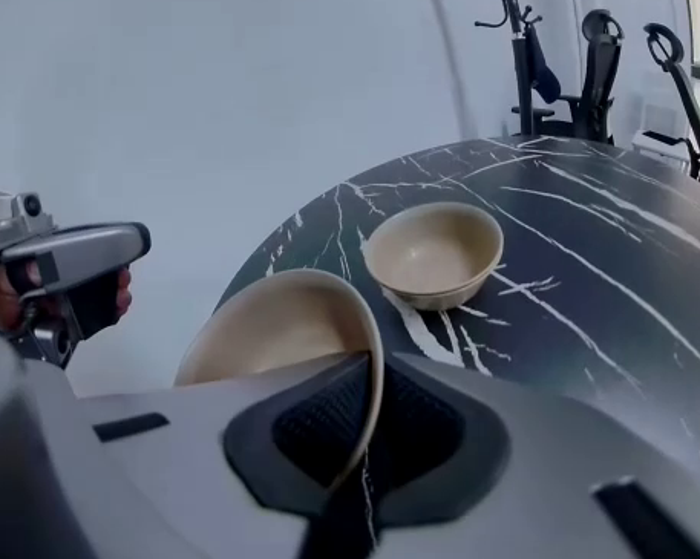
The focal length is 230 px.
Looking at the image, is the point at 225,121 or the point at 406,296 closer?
the point at 406,296

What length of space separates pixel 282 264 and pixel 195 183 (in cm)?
43.7

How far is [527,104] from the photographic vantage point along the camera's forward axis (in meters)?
0.531

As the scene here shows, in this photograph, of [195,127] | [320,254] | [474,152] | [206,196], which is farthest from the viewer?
[206,196]

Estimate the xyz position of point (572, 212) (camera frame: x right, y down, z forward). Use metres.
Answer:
(0.274, -0.074, 0.201)

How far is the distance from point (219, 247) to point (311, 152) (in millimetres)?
405

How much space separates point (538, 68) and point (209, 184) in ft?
3.680

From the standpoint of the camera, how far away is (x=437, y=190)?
0.344 m

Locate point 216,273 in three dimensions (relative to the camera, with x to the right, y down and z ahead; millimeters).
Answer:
(-420, -10, 686)

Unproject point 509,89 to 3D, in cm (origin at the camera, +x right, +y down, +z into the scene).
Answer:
(93.4, -109.9, 88.0)

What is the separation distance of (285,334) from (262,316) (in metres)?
0.020

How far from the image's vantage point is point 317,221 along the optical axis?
0.410 m

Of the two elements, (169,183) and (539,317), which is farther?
(169,183)

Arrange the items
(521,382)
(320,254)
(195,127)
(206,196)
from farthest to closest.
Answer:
(206,196), (195,127), (320,254), (521,382)

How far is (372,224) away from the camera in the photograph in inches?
13.27

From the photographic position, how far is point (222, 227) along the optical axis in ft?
2.064

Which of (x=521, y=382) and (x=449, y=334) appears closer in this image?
(x=521, y=382)

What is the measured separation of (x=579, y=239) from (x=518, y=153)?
0.279 meters

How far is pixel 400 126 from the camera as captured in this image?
28.78 inches

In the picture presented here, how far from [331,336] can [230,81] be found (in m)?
0.691

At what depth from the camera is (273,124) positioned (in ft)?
1.812

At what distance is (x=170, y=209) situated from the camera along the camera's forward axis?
534 mm

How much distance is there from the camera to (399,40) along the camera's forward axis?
1.788 feet
